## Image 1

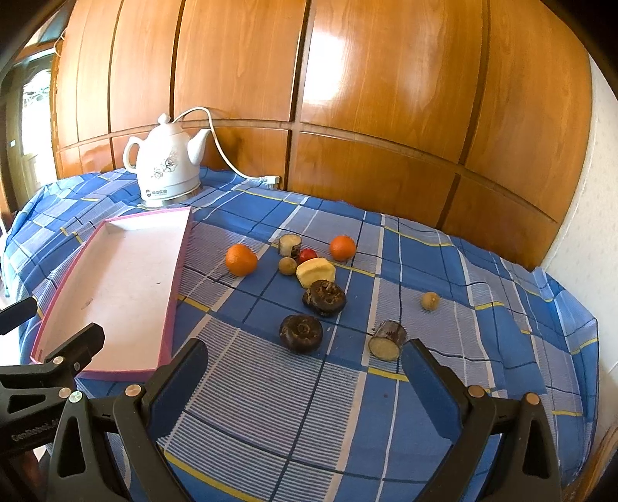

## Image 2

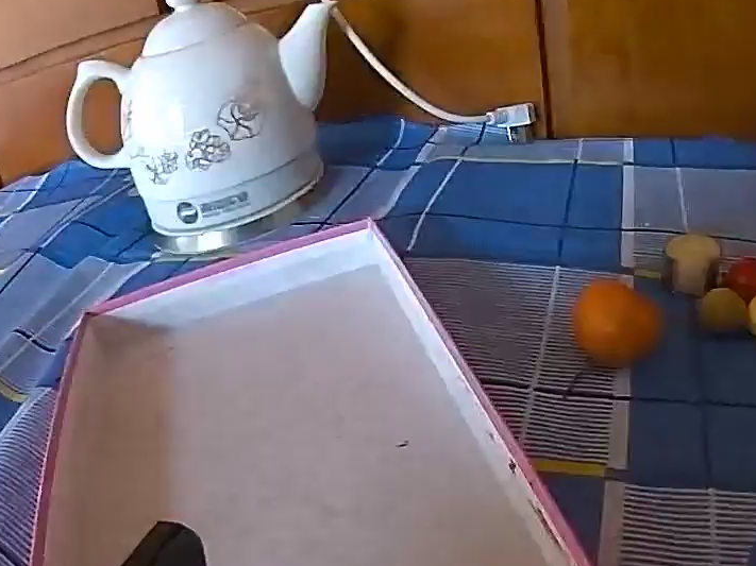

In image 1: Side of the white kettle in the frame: left.
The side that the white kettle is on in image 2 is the left.
